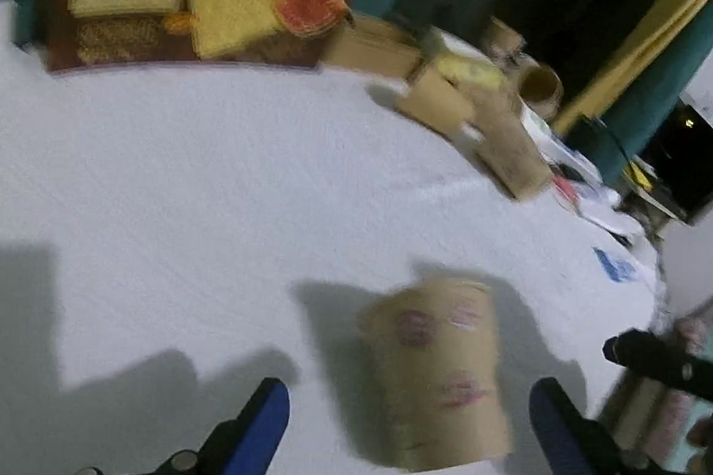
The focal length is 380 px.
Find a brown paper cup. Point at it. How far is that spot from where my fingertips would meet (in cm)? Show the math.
Where the fingertips would meet: at (407, 381), depth ≈ 13.1 cm
Brown paper cup: at (430, 336), depth ≈ 16.8 cm
Forward = object depth − fingertip depth = 16.8 − 13.1 = 3.7 cm
Right of the fingertips ≈ 1.1 cm
Down from the fingertips ≈ -1.1 cm
Straight-line distance = √(forward² + right² + down²) = √(3.7² + 1.1² + (-1.1)²) = 4.0 cm
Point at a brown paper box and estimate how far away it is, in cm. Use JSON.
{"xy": [434, 100], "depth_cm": 40.1}
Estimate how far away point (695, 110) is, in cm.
131.5
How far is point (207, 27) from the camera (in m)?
0.277
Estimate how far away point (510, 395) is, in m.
0.252
